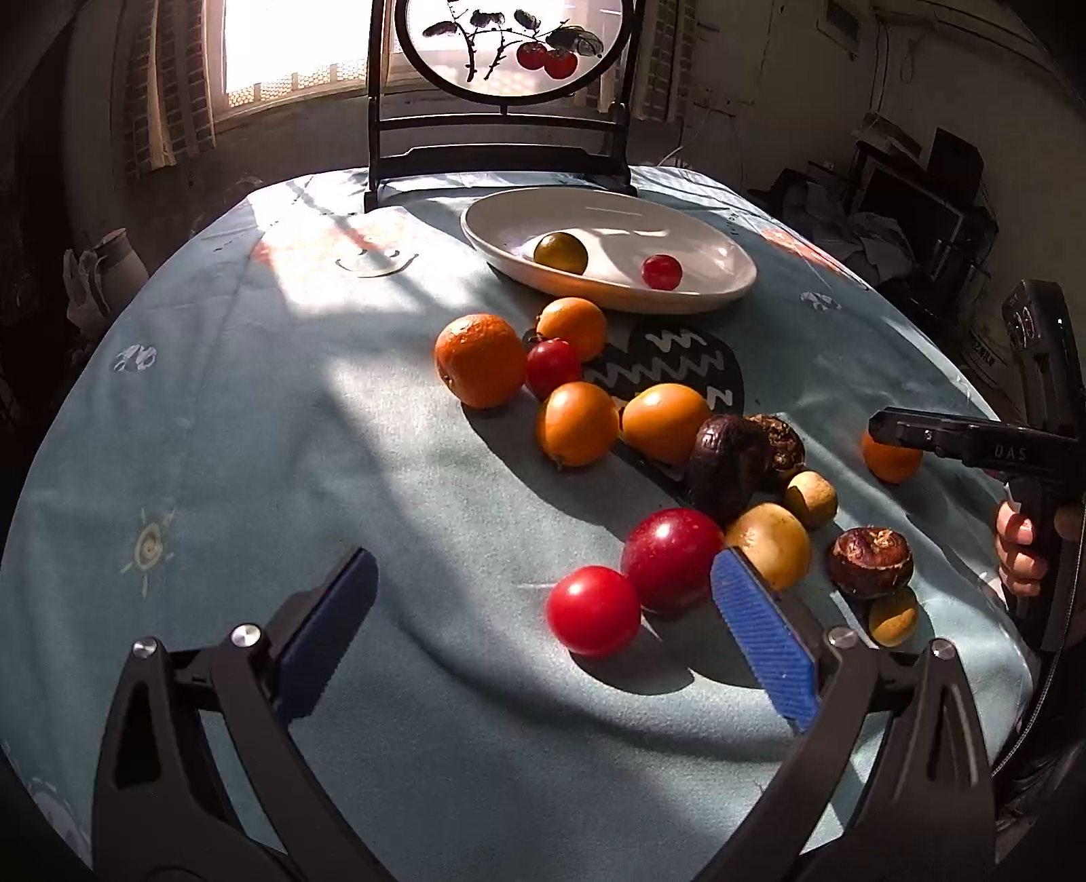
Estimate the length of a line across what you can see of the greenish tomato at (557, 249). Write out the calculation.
Physical size ≈ 3.7 cm
Endpoints: (537, 243), (588, 260)
Size in the image = √((588 - 537)² + (260 - 243)²) = 54 px
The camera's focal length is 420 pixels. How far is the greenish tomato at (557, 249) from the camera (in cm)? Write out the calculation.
Distance = focal length × physical size / size in the image = 420 × 3.7 / 54 = 28.8 cm
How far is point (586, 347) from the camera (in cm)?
22.9
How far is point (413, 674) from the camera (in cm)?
11.9
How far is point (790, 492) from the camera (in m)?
0.172
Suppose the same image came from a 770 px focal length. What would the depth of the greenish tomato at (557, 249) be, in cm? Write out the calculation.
Distance = focal length × physical size / size in the image = 770 × 3.7 / 54 = 52.8 cm
